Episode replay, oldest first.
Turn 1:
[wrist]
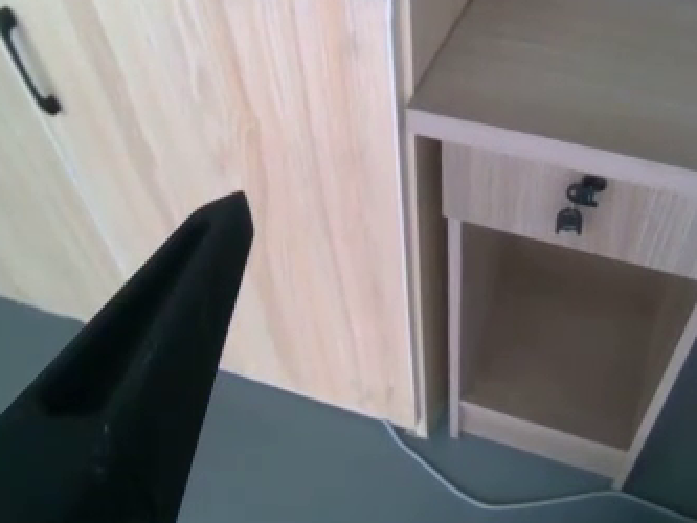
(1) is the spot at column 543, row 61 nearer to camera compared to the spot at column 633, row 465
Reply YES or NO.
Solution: YES.
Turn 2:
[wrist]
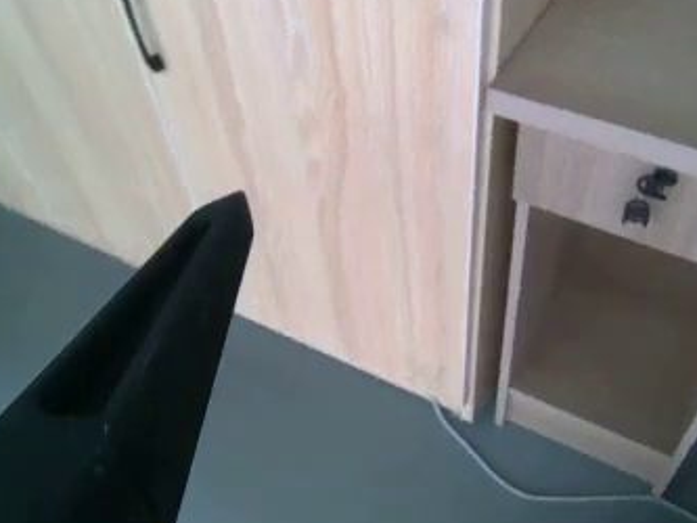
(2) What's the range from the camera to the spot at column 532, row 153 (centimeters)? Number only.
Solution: 64.1
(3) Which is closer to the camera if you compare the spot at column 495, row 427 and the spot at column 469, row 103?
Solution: spot at column 469, row 103
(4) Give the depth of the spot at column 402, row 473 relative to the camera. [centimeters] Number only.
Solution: 106.1
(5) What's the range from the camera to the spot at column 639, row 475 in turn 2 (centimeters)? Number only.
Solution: 99.5
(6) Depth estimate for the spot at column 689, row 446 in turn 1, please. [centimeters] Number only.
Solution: 102.3
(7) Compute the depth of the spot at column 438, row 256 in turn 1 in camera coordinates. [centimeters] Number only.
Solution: 80.3
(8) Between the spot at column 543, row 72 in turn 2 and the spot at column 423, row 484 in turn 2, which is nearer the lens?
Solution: spot at column 543, row 72 in turn 2
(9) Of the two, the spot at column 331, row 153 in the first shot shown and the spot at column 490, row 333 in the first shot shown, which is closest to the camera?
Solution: spot at column 331, row 153 in the first shot shown
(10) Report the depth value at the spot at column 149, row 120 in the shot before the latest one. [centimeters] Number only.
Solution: 74.4
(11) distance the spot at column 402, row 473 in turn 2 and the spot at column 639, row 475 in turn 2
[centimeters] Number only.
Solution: 36.1
